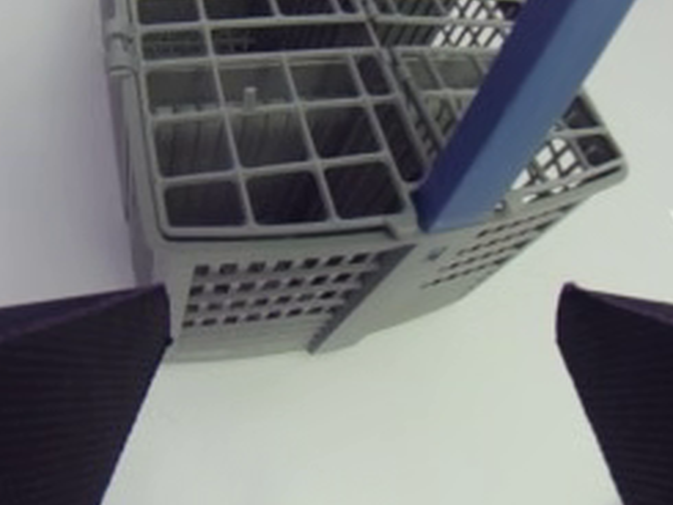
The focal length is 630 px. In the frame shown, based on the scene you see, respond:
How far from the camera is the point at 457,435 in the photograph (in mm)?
258

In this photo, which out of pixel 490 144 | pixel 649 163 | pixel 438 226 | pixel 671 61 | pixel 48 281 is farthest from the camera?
pixel 671 61

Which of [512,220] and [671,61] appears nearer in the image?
[512,220]

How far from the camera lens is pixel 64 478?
0.240ft

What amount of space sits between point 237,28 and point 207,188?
0.05 m

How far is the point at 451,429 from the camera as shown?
0.26m

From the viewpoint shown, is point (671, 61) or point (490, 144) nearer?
point (490, 144)

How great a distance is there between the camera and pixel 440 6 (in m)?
0.20

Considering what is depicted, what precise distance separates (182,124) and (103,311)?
76 millimetres

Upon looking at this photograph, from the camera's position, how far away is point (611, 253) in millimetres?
329

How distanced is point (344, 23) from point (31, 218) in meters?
0.16

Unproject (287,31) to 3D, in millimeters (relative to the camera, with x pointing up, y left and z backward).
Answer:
(63, 15, -171)

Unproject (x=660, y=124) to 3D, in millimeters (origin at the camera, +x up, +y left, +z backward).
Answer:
(84, -231, -397)

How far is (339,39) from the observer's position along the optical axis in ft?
0.59

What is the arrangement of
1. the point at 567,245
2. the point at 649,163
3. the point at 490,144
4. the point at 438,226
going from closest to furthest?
1. the point at 490,144
2. the point at 438,226
3. the point at 567,245
4. the point at 649,163

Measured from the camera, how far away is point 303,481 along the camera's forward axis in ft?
0.76

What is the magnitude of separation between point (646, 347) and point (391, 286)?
0.12m

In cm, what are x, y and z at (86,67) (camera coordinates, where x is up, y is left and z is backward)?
(8.7, 12.5, -28.2)

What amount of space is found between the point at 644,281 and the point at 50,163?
12.41 inches

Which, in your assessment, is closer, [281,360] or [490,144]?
[490,144]

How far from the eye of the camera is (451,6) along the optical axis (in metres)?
0.20

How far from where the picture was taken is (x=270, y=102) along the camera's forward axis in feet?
0.51

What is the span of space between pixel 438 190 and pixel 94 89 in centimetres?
20.4
